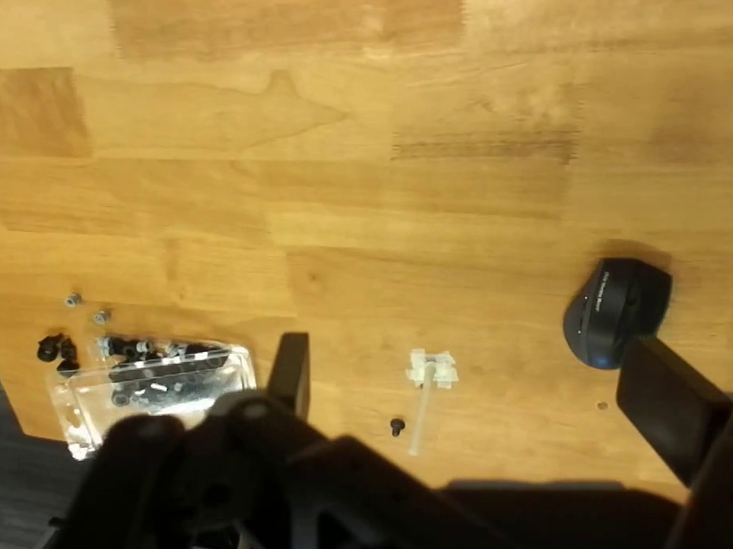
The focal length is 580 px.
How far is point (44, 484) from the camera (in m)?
2.24
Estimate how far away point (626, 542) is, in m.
0.08
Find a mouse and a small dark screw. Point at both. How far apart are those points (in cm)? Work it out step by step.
Mouse: at (612, 309), depth ≈ 43.8 cm
Small dark screw: at (396, 426), depth ≈ 59.0 cm
Offset in the image plane ≈ 19.6 cm
Depth offset = 59.0 − 43.8 = 15.2 cm
Total distance = √(offset in the image plane² + depth offset²) = √(19.6² + 15.2²) = 24.8 cm
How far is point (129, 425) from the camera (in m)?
0.11
